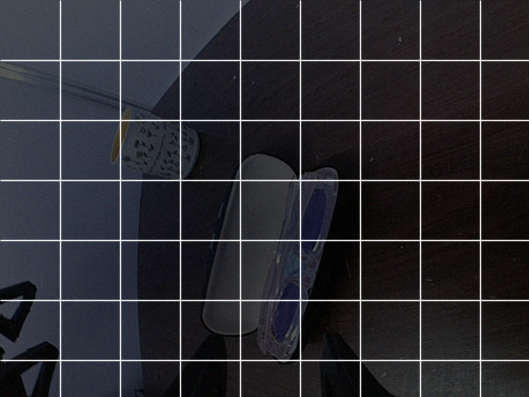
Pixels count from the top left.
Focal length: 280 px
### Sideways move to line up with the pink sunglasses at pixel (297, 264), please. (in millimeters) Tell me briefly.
Just about 20 millimetres to the right.

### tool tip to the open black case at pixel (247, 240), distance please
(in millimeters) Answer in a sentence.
It's 127 millimetres.

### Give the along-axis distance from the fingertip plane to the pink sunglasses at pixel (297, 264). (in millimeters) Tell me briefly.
108 millimetres from the fingertips.

